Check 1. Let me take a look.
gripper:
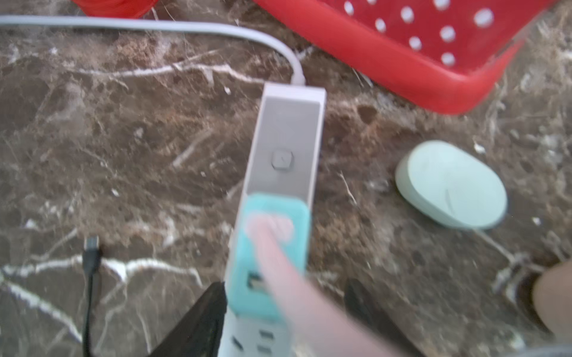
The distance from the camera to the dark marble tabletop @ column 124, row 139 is 0.173 m.
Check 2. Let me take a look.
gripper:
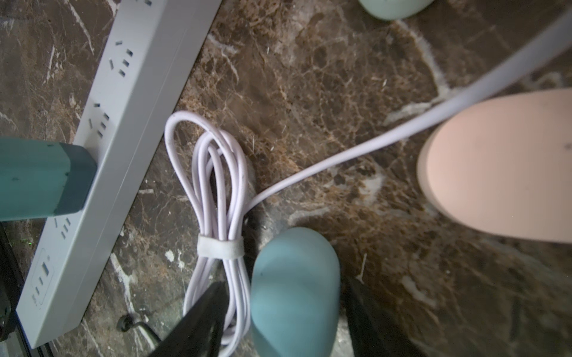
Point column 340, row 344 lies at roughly 0.102 m from the camera.
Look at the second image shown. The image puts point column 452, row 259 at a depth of 0.084 m.
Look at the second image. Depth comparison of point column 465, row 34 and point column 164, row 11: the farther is point column 164, row 11.
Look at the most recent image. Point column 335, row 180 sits 0.104 m from the camera.
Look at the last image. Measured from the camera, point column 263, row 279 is 0.087 m away.
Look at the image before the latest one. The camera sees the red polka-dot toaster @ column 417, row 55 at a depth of 0.128 m.
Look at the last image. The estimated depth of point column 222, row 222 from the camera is 0.108 m.
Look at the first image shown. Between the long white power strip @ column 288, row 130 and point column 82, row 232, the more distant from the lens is point column 82, row 232.
